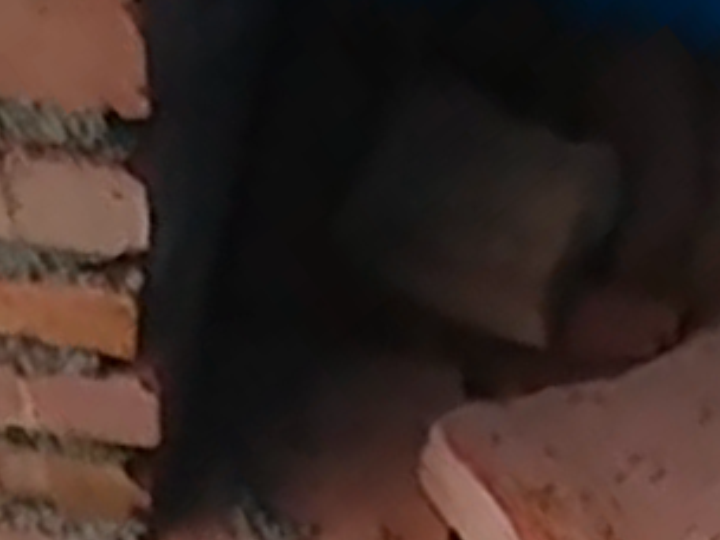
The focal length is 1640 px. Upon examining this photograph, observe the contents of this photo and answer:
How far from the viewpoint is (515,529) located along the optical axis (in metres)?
0.63

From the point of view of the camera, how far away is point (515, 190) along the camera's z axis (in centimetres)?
70.9

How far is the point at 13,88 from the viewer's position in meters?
0.43

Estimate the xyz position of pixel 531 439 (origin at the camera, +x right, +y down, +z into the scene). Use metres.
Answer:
(0.067, 0.067, 0.651)

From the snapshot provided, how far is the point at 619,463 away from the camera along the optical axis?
649 millimetres

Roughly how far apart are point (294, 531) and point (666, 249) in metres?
0.22

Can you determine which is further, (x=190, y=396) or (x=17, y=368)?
(x=190, y=396)

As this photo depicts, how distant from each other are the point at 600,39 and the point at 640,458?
0.23m

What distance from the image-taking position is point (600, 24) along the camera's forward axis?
79.4cm

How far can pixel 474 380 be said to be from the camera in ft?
2.38

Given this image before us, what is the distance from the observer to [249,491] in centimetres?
66.5

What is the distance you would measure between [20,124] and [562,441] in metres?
0.29

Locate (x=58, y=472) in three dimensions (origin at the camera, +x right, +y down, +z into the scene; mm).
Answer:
(-115, 77, 621)

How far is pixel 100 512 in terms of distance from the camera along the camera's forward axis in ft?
2.10

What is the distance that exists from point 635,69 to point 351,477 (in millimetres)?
252

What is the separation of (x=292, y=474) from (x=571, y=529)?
0.12m

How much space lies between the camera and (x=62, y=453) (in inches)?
23.66

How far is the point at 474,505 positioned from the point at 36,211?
244mm

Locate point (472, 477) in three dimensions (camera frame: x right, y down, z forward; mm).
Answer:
(44, 81, 644)
